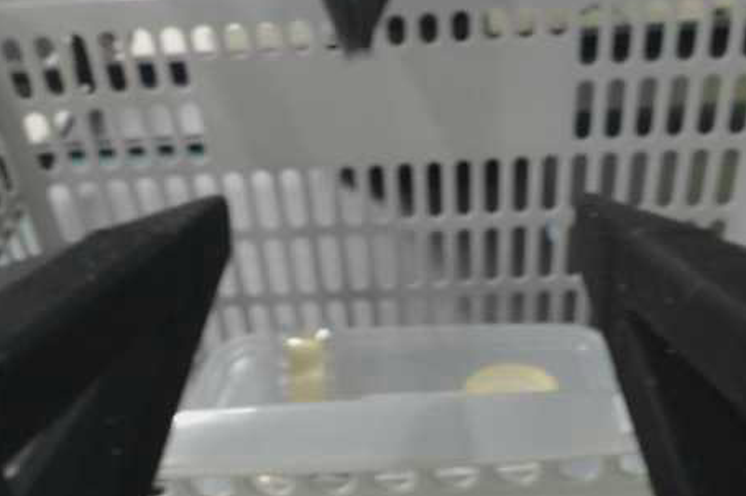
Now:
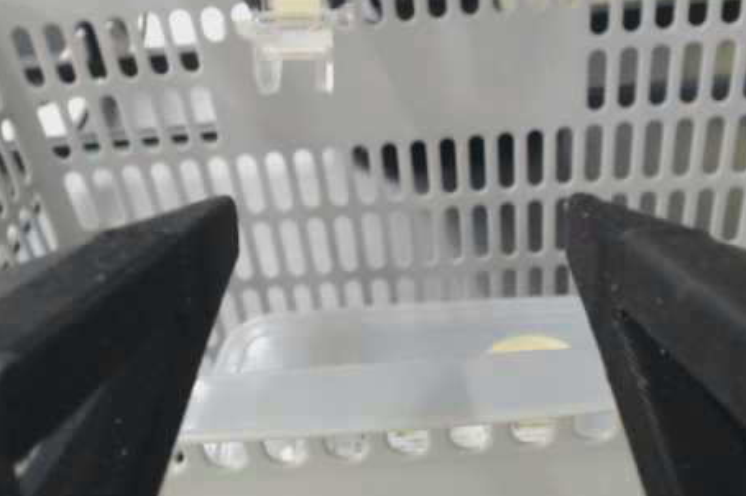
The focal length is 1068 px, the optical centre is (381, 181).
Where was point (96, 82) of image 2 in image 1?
[84, 96]
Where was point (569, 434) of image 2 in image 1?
[555, 475]
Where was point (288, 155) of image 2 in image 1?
[275, 173]
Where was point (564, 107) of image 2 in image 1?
[551, 135]
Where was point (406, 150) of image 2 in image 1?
[393, 172]
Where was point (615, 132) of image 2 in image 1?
[601, 162]
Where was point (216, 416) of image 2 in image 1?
[199, 443]
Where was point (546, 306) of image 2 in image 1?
[530, 332]
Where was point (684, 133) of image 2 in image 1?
[669, 165]
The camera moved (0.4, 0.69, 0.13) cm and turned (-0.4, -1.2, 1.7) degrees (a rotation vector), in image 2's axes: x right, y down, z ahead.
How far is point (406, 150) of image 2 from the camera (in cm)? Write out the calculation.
Match in image 1: (393, 172)
Lens distortion: small
Without the rotation = (393, 172) rotated by (0.4, 1.2, -1.7) degrees = (415, 164)
Shift in y = 164 - 150 = 14 px
Pixels from centre = 164 - 181 = -17 px
Depth = (focal length * move down - pixels from centre * move ahead) / shift = (1068 * 0.69 - (-17) * 0.13) / 14 = (736.92 - (-2.21)) / 14 = 739.13 / 14 = 52.8 cm
